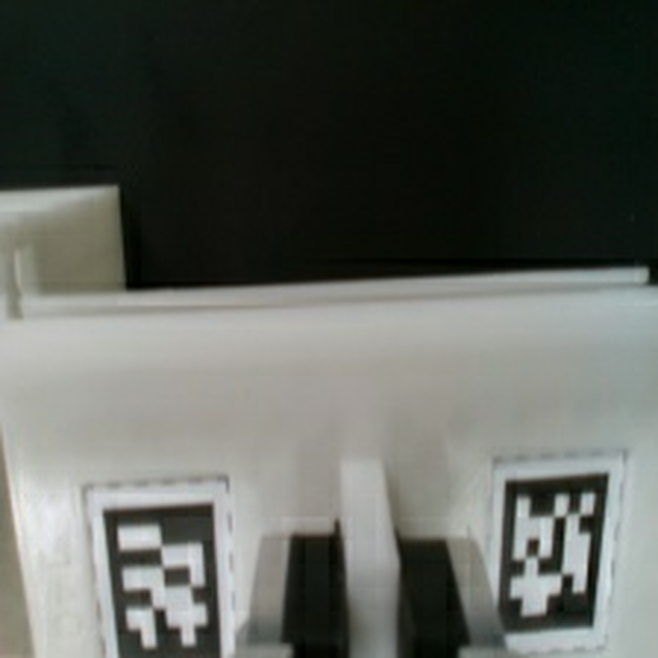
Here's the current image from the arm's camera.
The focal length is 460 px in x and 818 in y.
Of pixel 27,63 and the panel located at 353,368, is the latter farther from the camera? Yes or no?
no
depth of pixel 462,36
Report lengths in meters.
0.139 m
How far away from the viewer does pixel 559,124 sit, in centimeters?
14.3 cm
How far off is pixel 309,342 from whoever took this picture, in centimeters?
10.7 cm
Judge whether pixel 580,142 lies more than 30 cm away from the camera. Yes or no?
no
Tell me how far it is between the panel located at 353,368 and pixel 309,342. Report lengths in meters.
0.011 m
